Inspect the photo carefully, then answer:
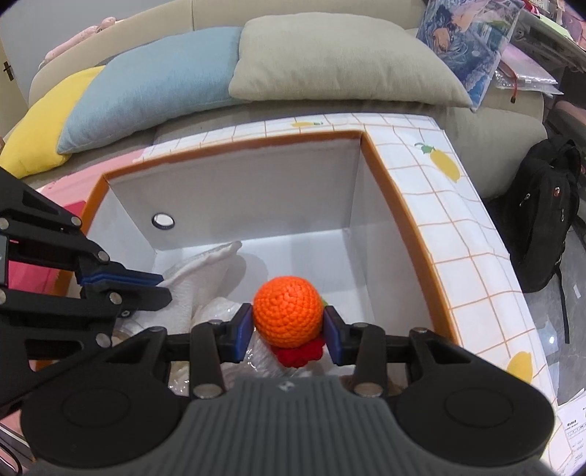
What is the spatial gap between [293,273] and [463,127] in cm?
51.6

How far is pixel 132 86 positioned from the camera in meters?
0.397

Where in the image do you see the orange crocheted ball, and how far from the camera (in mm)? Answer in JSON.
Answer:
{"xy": [288, 311], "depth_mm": 127}

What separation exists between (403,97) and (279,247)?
14.29 inches

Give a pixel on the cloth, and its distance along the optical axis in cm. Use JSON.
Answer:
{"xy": [197, 274], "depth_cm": 17.6}

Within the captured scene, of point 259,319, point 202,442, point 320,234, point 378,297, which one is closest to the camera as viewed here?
point 202,442

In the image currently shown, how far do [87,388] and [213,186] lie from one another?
18.3cm

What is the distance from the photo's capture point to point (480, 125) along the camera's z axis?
46.3 cm

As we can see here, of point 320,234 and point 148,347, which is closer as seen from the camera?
point 148,347

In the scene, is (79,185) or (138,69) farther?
(138,69)

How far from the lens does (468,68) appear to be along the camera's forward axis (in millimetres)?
416

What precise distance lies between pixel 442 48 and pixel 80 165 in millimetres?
873

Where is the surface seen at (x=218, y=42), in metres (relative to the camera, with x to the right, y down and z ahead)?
(-0.150, -0.441, 0.456)

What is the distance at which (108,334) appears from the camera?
3.76 inches

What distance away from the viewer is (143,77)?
0.403m

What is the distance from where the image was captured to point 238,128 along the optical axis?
1.304 ft

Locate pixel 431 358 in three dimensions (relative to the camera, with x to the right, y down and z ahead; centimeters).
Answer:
(4.2, 3.2, 6.7)

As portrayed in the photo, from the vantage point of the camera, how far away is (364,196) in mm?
204

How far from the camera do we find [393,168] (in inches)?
12.63
